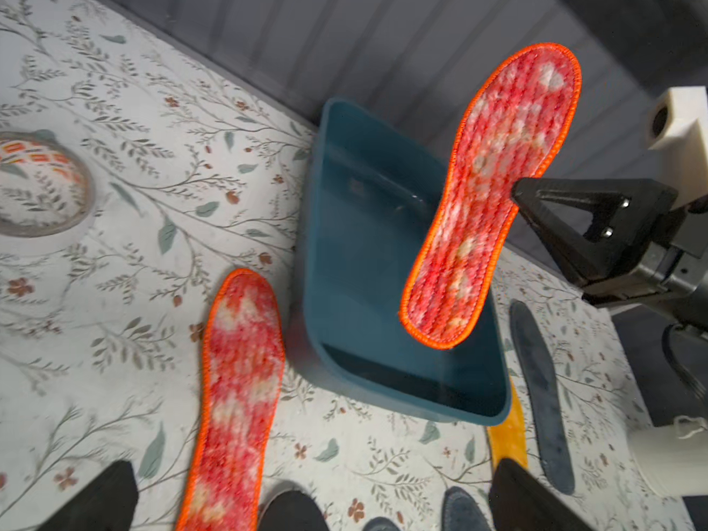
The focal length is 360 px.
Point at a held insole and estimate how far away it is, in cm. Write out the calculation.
Pixel: (487, 197)
Endpoints: (413, 336), (555, 44)
Span in the image = √((555 − 413)² + (336 − 44)²) = 325 px
Physical span ≈ 23.0 cm
Depth = focal length × physical span ÷ span in the image = 360 × 23.0 ÷ 325 = 25.5 cm
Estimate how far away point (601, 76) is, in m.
0.468
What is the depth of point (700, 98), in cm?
22.8
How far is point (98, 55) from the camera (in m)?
0.382
